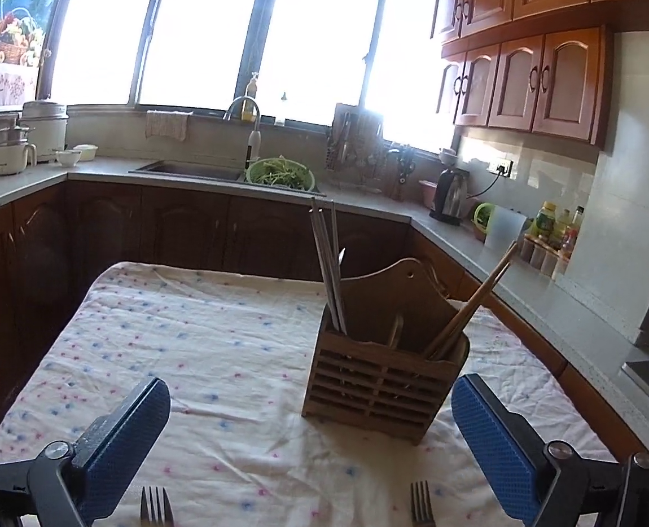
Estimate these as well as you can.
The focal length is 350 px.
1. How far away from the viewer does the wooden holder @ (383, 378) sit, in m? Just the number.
0.330
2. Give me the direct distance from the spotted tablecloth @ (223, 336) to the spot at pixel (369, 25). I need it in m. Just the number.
2.010
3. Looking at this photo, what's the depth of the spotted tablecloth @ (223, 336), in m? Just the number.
0.466
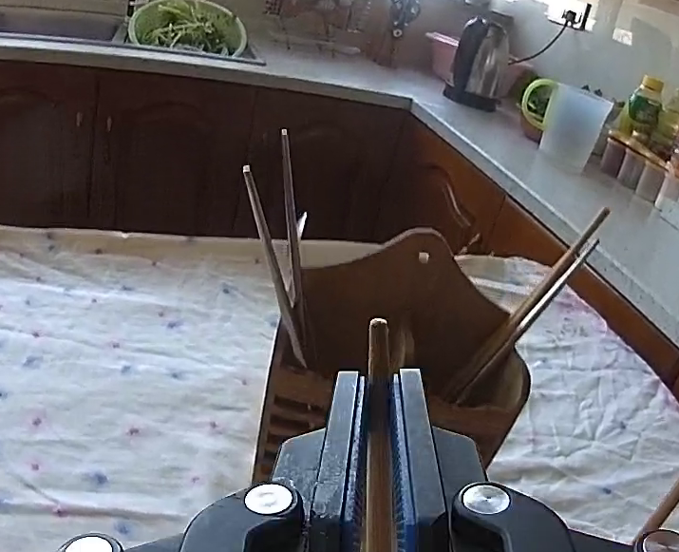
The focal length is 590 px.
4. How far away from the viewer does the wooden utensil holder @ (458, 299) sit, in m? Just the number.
0.359
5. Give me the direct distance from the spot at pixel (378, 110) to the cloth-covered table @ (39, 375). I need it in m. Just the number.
1.082
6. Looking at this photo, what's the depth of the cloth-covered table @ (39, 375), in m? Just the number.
0.405
